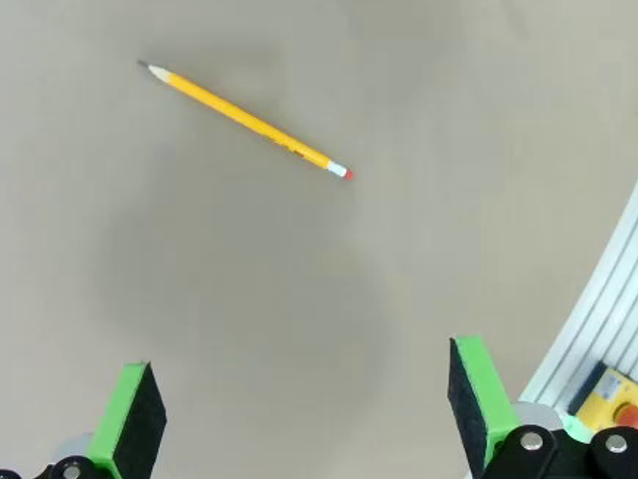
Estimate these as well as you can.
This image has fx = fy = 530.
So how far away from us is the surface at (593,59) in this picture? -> Maybe 0.36 m.
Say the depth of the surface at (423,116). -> That's 0.36 m.
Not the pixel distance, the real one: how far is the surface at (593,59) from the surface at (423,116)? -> approx 0.15 m
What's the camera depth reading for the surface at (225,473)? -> That's 0.41 m.
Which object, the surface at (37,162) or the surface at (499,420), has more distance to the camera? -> The more distant is the surface at (37,162).
